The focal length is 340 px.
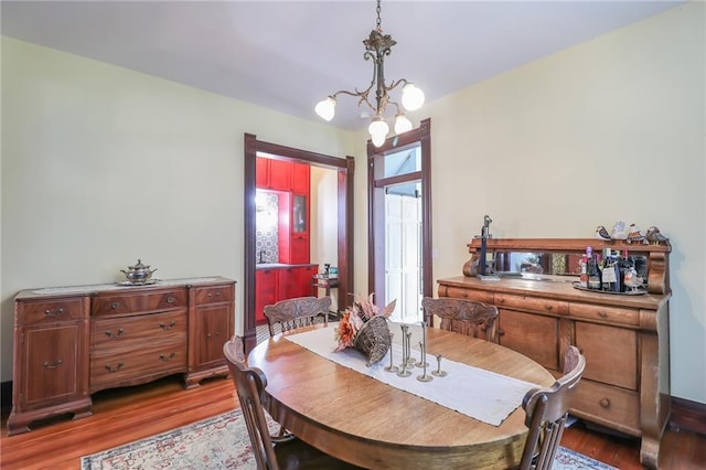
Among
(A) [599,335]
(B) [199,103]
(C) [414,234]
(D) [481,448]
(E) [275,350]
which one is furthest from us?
(C) [414,234]

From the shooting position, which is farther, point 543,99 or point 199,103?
point 199,103

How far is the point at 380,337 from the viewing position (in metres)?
1.47

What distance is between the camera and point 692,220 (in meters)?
2.25

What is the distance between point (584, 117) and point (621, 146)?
37 centimetres

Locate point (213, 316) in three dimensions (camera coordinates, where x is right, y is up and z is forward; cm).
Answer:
(-130, -75, 312)

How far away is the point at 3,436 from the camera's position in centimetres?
224

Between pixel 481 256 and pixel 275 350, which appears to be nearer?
pixel 275 350

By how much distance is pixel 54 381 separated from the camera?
2.40 meters

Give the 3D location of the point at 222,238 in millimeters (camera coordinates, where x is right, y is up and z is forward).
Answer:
(-1431, -42, 3684)

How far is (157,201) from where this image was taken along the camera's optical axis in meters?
3.28

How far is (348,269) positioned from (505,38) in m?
3.23

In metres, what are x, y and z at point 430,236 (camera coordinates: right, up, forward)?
(0.89, -0.02, 3.87)

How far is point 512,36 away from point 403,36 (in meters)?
0.86

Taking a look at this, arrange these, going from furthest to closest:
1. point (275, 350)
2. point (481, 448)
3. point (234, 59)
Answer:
point (234, 59)
point (275, 350)
point (481, 448)

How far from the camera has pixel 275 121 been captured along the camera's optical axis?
4102 millimetres

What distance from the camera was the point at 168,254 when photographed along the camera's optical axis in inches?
131

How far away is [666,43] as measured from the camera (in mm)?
2369

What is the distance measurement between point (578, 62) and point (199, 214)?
375 centimetres

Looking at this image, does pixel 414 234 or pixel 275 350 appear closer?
pixel 275 350

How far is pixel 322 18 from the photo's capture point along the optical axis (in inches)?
93.4

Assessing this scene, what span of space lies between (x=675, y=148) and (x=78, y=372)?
4561 mm

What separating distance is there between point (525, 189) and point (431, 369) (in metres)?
2.33
